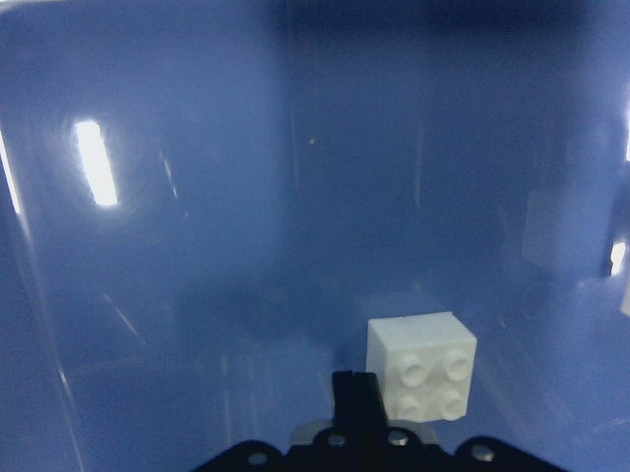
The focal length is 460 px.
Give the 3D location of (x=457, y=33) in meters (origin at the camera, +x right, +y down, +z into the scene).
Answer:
(0.042, -0.062, 0.138)

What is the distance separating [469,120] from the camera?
148 millimetres

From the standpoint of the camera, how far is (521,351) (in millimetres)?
185

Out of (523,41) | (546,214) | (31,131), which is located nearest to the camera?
(31,131)

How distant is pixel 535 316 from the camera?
0.18m

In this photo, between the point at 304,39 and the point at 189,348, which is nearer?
the point at 304,39

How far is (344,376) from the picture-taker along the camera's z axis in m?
0.15

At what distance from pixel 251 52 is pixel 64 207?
69mm

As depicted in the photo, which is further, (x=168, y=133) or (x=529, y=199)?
(x=529, y=199)

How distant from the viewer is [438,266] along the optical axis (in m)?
0.16

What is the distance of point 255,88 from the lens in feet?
0.43

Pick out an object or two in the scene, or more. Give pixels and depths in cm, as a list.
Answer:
- resting white block (421,366): 14.6 cm

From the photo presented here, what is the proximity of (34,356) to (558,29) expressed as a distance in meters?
0.19

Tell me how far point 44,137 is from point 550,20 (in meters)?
0.15

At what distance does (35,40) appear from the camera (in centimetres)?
11.6

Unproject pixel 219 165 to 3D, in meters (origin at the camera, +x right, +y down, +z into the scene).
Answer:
(-0.029, -0.022, 0.136)

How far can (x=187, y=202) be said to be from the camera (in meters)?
0.14
